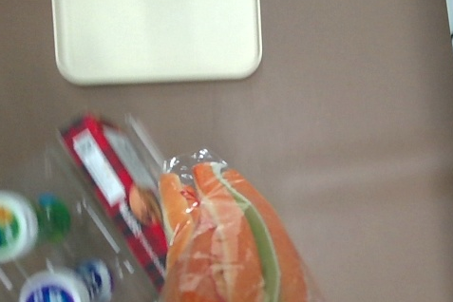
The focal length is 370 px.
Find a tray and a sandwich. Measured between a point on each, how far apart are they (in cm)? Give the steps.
Tray: at (155, 26), depth ≈ 47.9 cm
Sandwich: at (229, 280), depth ≈ 11.7 cm
Offset in the image plane ≈ 29.1 cm
Depth offset = 47.9 - 11.7 = 36.2 cm
Straight-line distance = sqrt(offset in the image plane^2 + depth offset^2) = sqrt(29.1^2 + 36.2^2) = 46.4 cm
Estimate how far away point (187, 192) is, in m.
0.17
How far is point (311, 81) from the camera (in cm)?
49.3
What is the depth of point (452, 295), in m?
0.51
